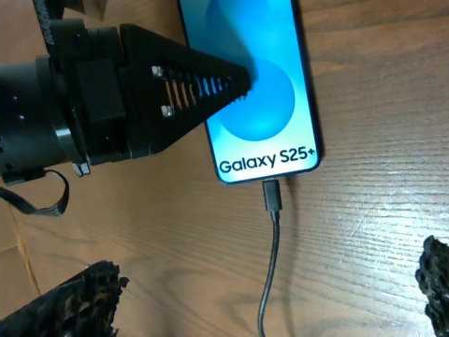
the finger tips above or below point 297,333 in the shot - Above.
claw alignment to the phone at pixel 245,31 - 0.8 cm left / 7.0 cm up.
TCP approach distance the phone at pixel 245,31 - 15.3 cm.
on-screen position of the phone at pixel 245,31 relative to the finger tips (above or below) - Above.
